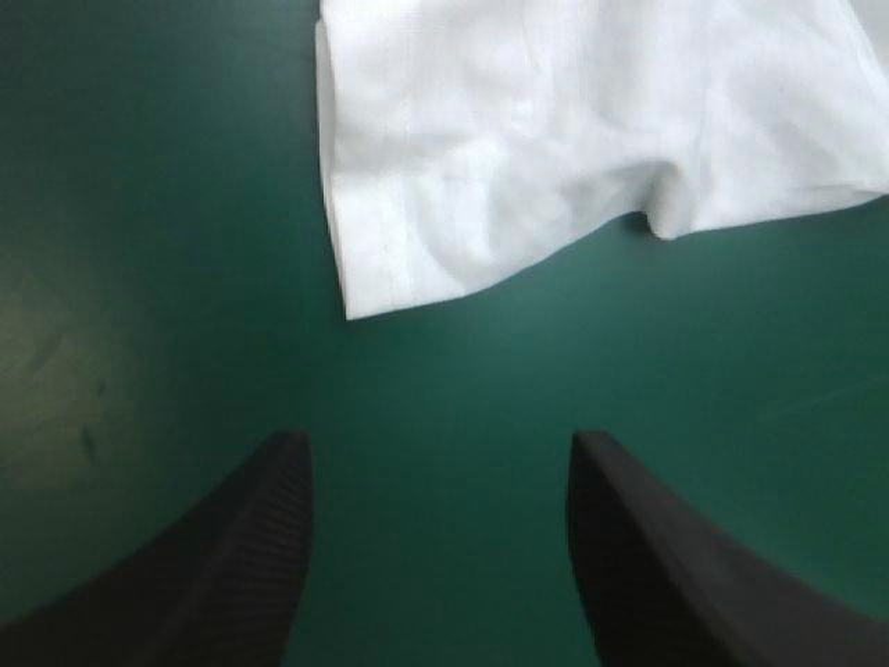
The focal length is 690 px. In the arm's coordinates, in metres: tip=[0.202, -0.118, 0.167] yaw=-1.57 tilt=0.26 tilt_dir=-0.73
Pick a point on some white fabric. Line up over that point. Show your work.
White fabric: at (492, 128)
Going straight down, the gripper lands at: (390, 354)
Offset right in the image ~ 0.031 m
Offset up in the image ~ 0.066 m
Image right, in the arm's axes = (cos(yaw), sin(yaw)) = (cos(-1.57), sin(-1.57)) = (0.001, -1.000)
Image up, in the arm's axes = (-sin(yaw), cos(yaw)) = (1.000, 0.001)
Move = offset right * image right + offset up * image up = 0.031 * (0.001, -1.000) + 0.066 * (1.000, 0.001) = (0.066, -0.031) m
Goal = tip + move = (0.202, -0.118) + (0.066, -0.031) = (0.268, -0.149) m
Length of the move = sqrt(0.066**2 + (-0.031)**2) = 0.073 m
Lined up before the move (within 0.02 m)? 0.073 >= 0.02, so no
